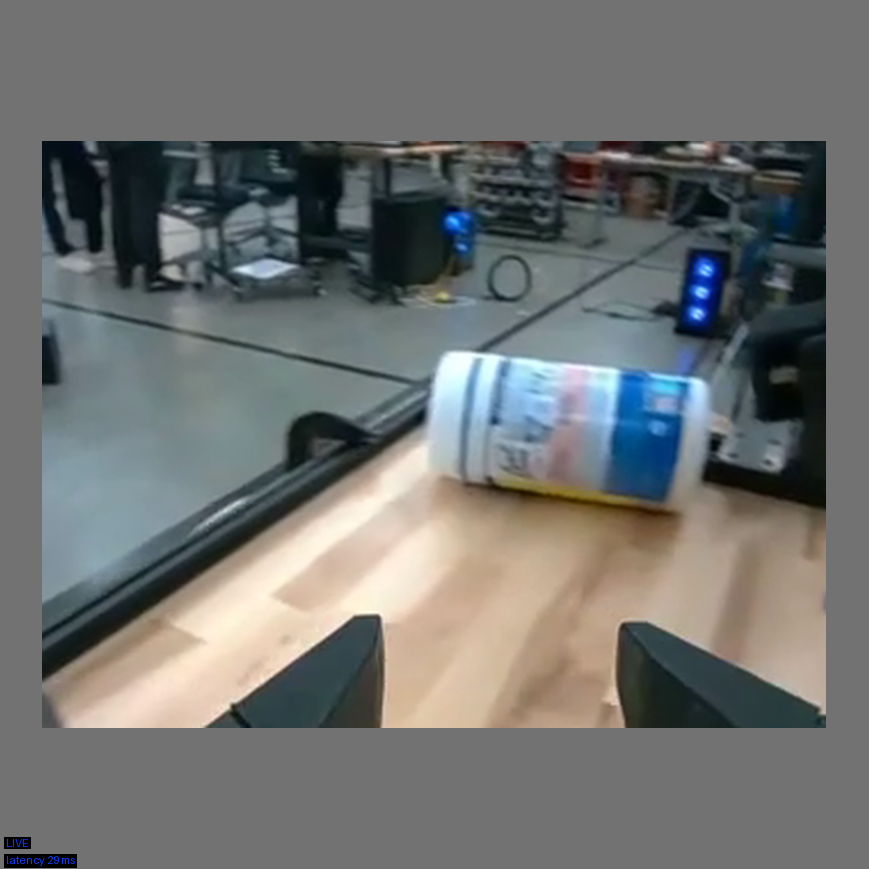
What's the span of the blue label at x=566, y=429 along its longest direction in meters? 0.141 meters
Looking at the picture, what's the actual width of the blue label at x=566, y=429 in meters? 0.099 meters
